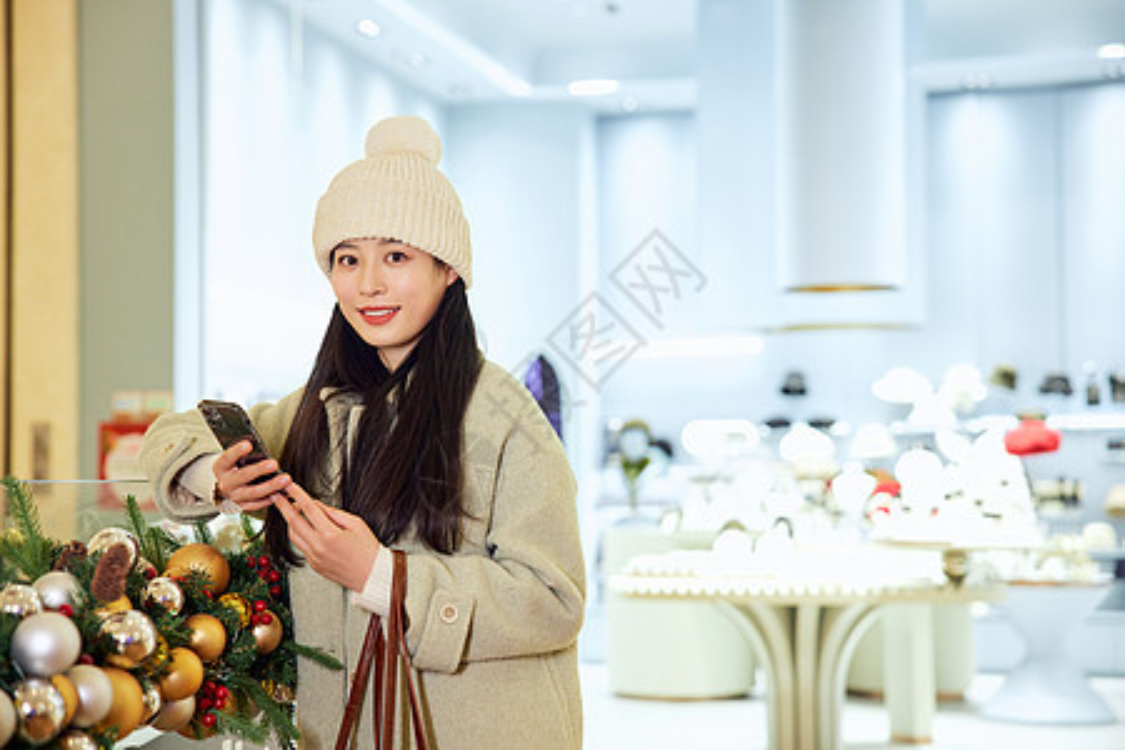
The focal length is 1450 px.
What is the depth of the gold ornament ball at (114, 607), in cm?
126.8
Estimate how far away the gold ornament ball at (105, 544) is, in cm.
136.2
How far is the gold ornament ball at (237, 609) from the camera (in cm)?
146.3
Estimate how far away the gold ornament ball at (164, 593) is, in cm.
134.5
